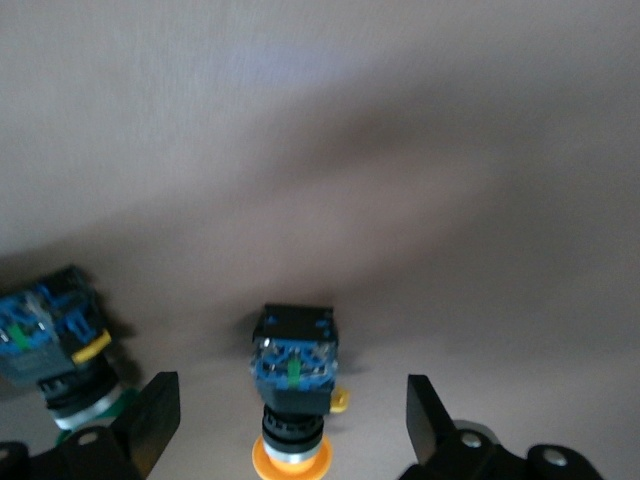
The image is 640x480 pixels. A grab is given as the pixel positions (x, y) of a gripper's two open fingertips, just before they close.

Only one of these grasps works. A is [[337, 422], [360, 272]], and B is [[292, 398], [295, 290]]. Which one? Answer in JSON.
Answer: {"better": "B", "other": "blocked"}

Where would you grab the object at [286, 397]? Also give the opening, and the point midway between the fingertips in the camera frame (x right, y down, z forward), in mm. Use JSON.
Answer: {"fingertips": [[234, 344], [359, 351]], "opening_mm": 56, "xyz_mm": [-12, 48, 174]}

